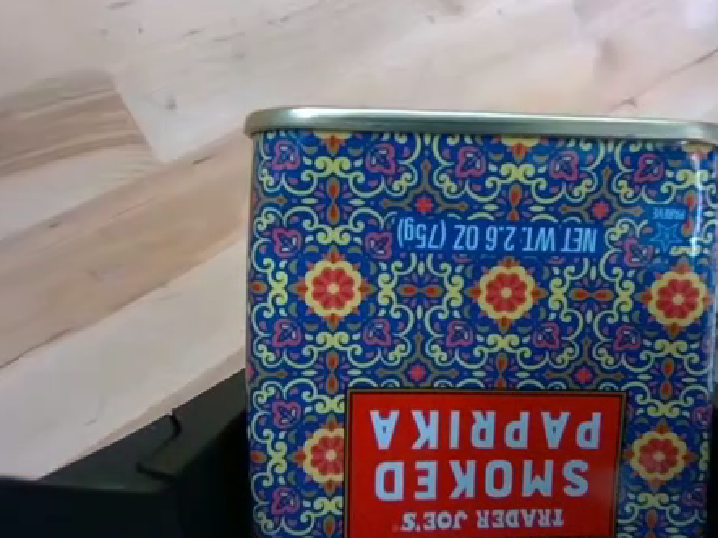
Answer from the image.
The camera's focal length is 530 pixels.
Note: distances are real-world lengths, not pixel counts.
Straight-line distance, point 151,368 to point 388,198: 20 cm.
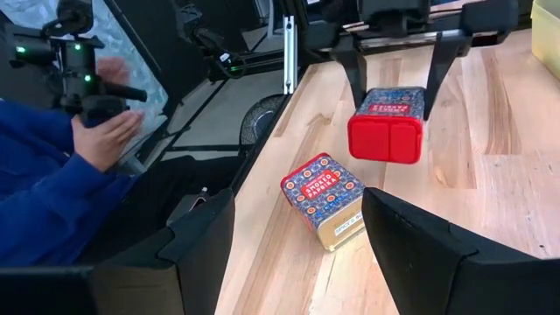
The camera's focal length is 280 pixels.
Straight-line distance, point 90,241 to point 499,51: 90 cm.
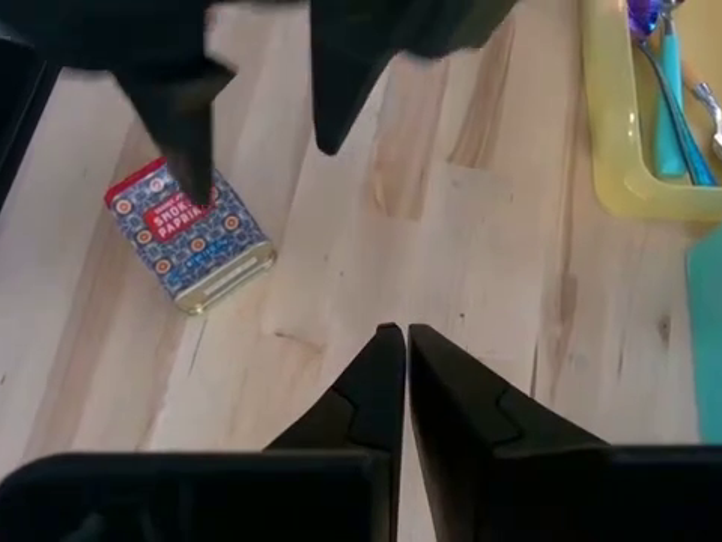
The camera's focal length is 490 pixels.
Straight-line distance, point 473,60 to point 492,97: 3 cm.
